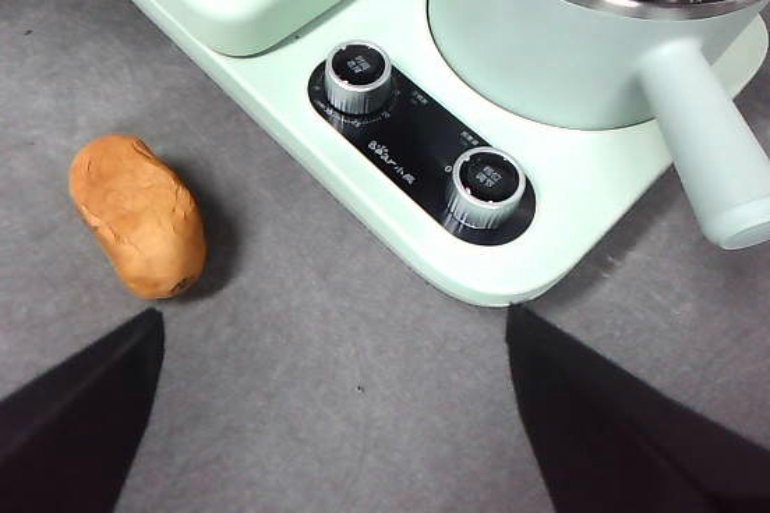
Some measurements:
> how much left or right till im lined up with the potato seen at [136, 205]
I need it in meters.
Left by 0.097 meters
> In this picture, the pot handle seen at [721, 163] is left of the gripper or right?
Right
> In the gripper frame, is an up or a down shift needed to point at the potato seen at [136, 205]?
Down
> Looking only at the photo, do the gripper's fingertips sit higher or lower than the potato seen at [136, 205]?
Lower
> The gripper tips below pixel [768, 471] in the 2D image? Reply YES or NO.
NO
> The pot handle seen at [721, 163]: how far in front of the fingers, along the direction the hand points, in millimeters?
117 millimeters
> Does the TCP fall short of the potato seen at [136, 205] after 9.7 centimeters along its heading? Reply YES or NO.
YES
